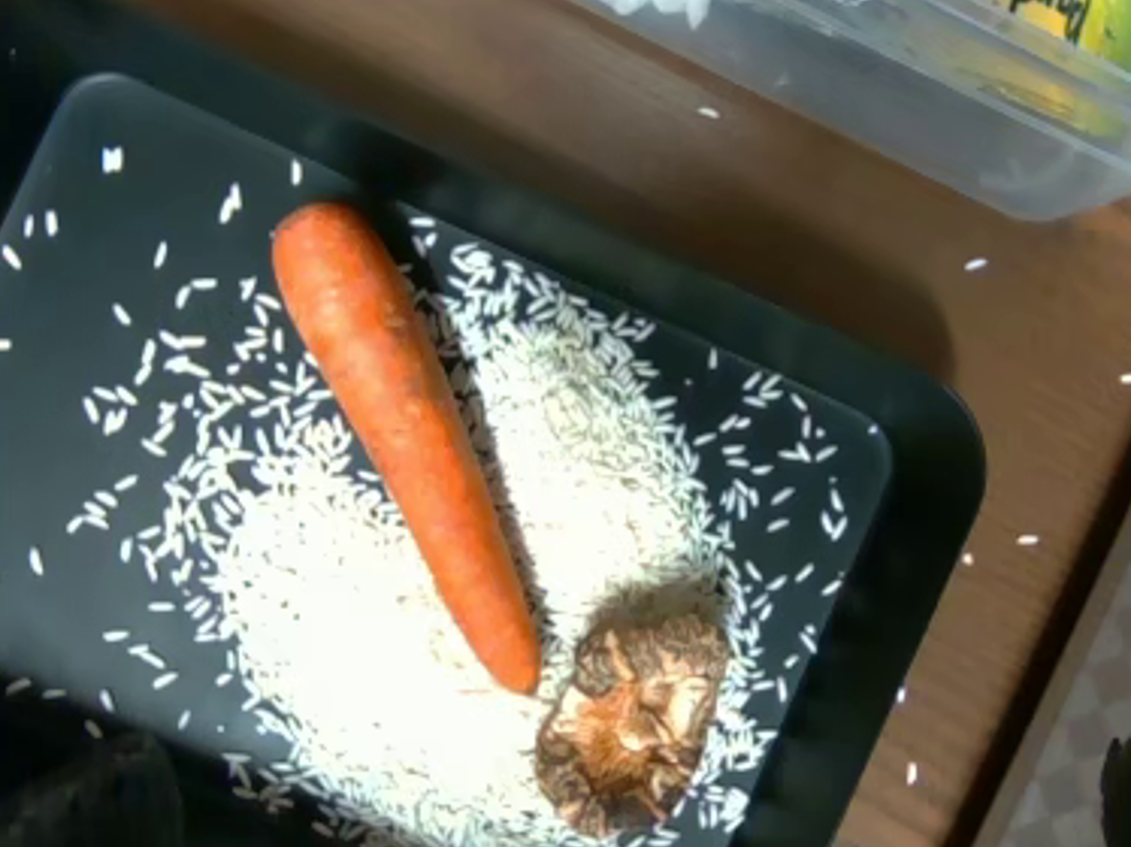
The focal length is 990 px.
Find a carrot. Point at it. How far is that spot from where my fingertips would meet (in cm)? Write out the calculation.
Where the fingertips would meet: pixel (633, 785), depth: about 9.5 cm
Carrot: pixel (340, 279), depth: about 23.8 cm
Forward = object depth - fingertip depth = 23.8 - 9.5 = 14.3 cm
Right of the fingertips: about -7.3 cm
Down from the fingertips: about -7.2 cm
Total distance = sqrt(forward^2 + right^2 + down^2) = sqrt(14.3^2 + (-7.3)^2 + (-7.2)^2) = 17.6 cm
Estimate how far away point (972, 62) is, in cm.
20.2
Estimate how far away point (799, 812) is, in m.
0.26
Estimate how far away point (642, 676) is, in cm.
25.2
